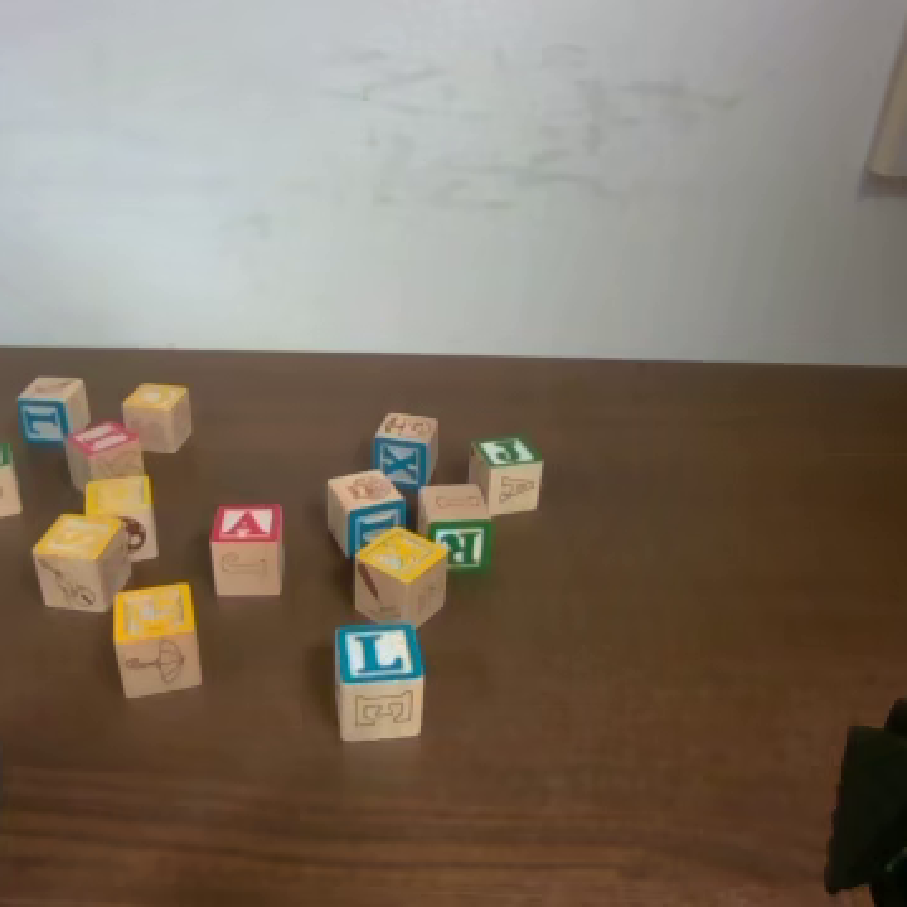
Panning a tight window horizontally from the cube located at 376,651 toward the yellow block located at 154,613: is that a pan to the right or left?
Left
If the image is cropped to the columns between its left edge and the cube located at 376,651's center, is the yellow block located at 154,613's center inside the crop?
Yes
